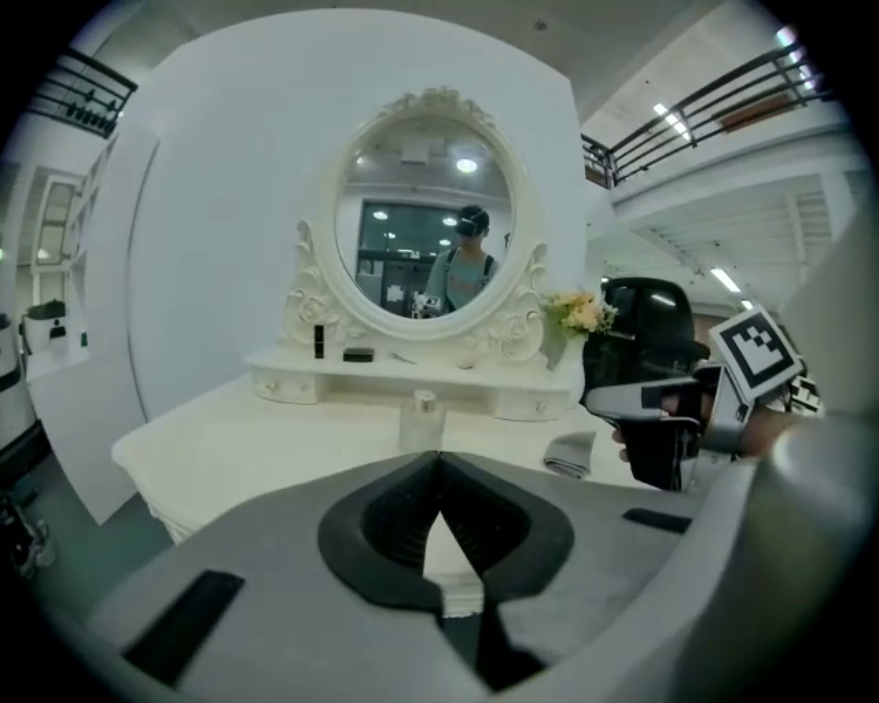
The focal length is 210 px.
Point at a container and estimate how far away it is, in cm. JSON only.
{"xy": [426, 420], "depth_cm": 26.6}
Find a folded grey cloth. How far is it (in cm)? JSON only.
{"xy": [569, 452], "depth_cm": 27.5}
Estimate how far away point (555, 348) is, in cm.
50.6
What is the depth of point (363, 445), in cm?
28.7
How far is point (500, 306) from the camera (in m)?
0.473
